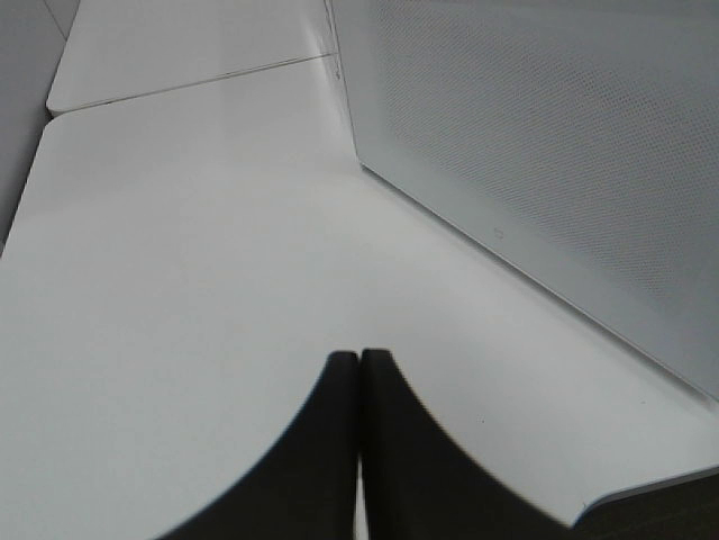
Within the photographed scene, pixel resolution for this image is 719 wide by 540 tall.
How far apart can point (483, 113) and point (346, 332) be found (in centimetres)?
18.4

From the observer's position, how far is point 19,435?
39.6 centimetres

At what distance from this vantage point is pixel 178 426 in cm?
38.3

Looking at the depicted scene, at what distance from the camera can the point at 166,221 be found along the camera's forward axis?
0.526 metres

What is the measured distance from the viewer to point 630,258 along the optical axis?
1.043 ft

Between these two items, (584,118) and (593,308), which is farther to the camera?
(593,308)

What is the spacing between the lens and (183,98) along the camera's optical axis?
2.186 feet

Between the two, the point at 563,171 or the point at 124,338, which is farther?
the point at 124,338

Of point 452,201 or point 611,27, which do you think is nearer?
point 611,27

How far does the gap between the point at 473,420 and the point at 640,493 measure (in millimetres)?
99

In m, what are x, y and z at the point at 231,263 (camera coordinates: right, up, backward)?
(-0.108, -0.016, -0.478)

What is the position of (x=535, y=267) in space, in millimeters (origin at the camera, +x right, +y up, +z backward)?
(129, -16, -402)

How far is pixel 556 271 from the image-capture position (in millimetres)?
385

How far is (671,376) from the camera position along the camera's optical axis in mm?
360

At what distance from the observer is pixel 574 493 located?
1.057 feet

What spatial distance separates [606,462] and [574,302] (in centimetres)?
10.6

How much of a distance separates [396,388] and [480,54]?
0.273m

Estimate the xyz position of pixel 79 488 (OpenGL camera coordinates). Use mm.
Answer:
(-181, -158, -363)

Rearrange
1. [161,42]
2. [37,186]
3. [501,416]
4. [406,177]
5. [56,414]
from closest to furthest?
[501,416]
[56,414]
[406,177]
[37,186]
[161,42]

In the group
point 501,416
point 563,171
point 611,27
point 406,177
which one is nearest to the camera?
point 611,27

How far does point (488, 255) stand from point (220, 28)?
53.8cm

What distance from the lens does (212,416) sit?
384 mm

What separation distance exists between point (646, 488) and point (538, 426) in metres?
0.065
